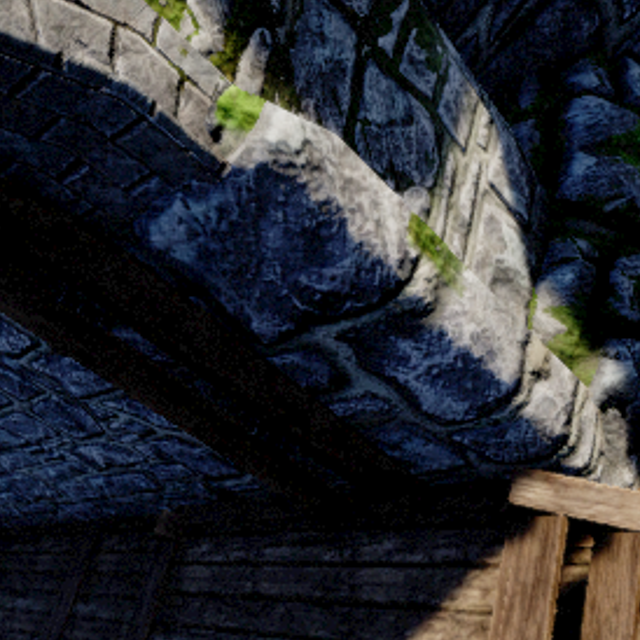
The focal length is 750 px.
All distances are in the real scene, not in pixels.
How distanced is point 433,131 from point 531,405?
4.32 ft

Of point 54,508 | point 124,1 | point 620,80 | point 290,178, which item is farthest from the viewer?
point 54,508

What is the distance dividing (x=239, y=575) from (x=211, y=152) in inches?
122

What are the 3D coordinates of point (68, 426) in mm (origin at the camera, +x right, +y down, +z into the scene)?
(-1867, 795, 5314)

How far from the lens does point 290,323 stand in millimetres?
3124

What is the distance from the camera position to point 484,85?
5.09 metres

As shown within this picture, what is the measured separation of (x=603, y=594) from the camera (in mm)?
3352

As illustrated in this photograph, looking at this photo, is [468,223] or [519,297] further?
[519,297]

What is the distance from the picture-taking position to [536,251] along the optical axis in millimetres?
4276

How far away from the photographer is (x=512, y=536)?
11.7ft

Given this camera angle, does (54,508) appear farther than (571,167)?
Yes

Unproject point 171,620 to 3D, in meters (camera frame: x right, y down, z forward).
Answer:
(-1.04, 2.10, 4.85)

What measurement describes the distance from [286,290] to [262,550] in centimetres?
237

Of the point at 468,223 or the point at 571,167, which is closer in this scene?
the point at 468,223

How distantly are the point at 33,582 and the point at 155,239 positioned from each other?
620cm

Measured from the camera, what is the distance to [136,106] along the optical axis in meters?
2.32

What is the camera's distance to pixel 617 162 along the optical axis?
4.56m

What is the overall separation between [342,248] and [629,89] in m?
3.03

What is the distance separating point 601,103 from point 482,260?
151cm

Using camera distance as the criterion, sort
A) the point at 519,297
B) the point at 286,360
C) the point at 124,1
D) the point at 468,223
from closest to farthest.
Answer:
the point at 124,1 < the point at 286,360 < the point at 468,223 < the point at 519,297

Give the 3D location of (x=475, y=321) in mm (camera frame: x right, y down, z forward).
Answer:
(608, 39, 3179)

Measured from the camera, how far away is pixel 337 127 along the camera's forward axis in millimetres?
3178

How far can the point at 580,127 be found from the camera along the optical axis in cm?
471
